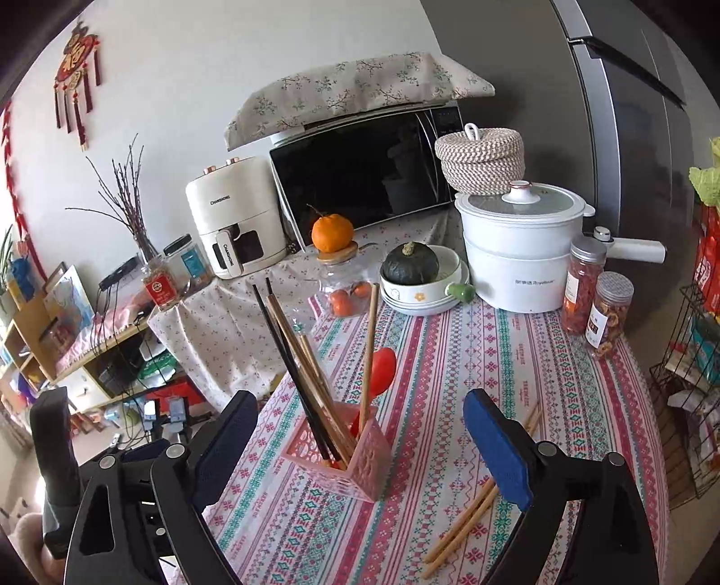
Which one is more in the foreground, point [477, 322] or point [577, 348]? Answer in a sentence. Weighing point [477, 322] against point [577, 348] for camera distance, the nearer is point [577, 348].
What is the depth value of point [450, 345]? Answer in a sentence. Point [450, 345] sits 42.1 centimeters from the camera.
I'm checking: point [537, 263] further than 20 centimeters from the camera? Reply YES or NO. YES.
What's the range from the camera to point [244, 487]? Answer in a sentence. The z-distance from the camera to point [244, 487] is 30.4 centimeters.
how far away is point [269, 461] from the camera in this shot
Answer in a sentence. The range from the camera to point [269, 461] is 33.5 centimeters.
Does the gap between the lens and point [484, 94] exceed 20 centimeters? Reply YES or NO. YES.
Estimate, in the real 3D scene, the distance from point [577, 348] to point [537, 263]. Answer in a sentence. The actual distance between point [577, 348] and point [537, 263] is close to 14.6 centimeters.
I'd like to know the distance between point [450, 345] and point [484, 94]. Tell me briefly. Straight-line distance, point [450, 345] to point [484, 94]: 55.5 centimeters.
